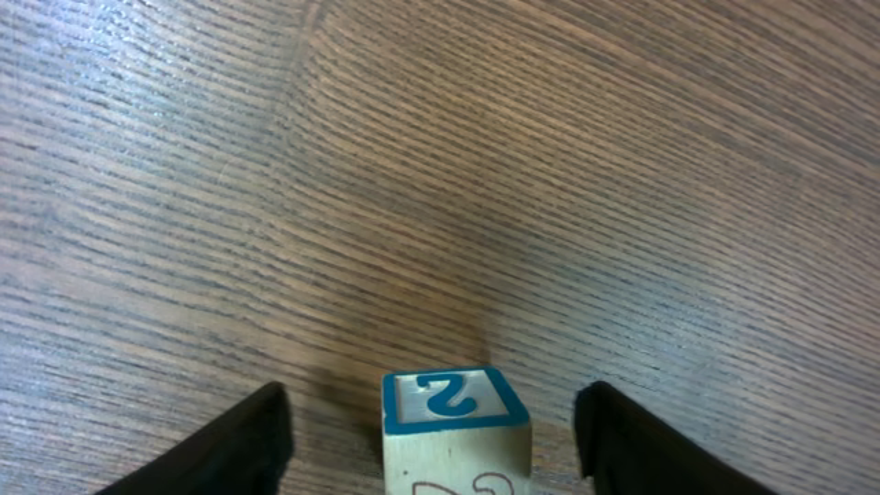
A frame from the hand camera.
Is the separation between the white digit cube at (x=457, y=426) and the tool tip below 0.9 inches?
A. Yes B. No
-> A
